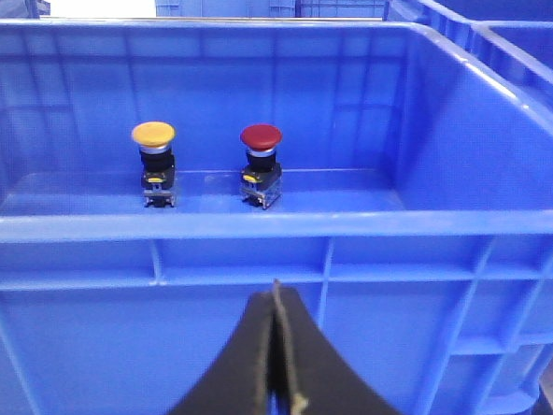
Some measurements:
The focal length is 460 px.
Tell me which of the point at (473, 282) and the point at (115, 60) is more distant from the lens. the point at (115, 60)
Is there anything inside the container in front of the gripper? Yes, there is.
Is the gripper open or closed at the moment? The gripper looks closed, with its dark fingers together.
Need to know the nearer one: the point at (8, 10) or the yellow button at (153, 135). the yellow button at (153, 135)
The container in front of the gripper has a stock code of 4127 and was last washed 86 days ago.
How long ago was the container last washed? 86 days ago
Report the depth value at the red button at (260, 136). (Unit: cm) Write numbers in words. forty-three centimetres
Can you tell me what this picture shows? A dark gripper is in front of a blue plastic crate holding two small black-bodied parts with round tops, one yellow-orange and one red.
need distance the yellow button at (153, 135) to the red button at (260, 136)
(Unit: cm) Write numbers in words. ten centimetres
